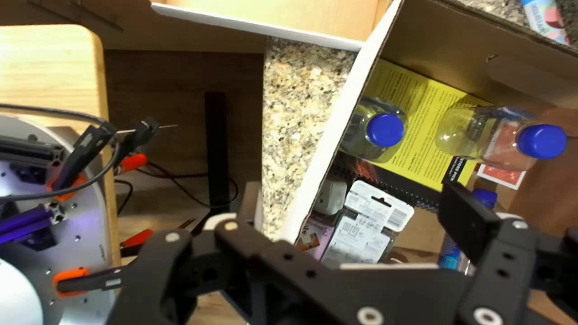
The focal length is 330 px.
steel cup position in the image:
no steel cup in view
box in view:
yes
the spot at pixel [327, 211] depth (inches):
19
the spot at pixel [324, 100] distance from viewpoint (inches):
20
